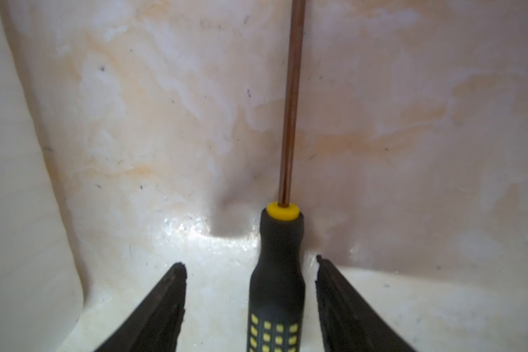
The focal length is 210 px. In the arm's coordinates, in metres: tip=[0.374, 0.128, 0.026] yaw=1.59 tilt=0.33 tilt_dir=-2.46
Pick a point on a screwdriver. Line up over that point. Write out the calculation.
Screwdriver: at (275, 284)
Where the gripper would land: (257, 284)
Error right in the picture ≈ 0.008 m
Error up in the picture ≈ 0.008 m
Picture right, in the arm's axes = (cos(yaw), sin(yaw)) = (cos(1.59), sin(1.59)) = (-0.019, 1.000)
Picture up, in the arm's axes = (-sin(yaw), cos(yaw)) = (-1.000, -0.019)
Move = error right · picture right + error up · picture up = 0.008 · (-0.019, 1.000) + 0.008 · (-1.000, -0.019) = (-0.008, 0.008) m
Goal = tip + move = (0.374, 0.128) + (-0.008, 0.008) = (0.366, 0.136) m
Length of the move = √((-0.008)² + 0.008²) = 0.011 m
Lined up before the move (within 0.02 m)? 0.011 < 0.02, so yes
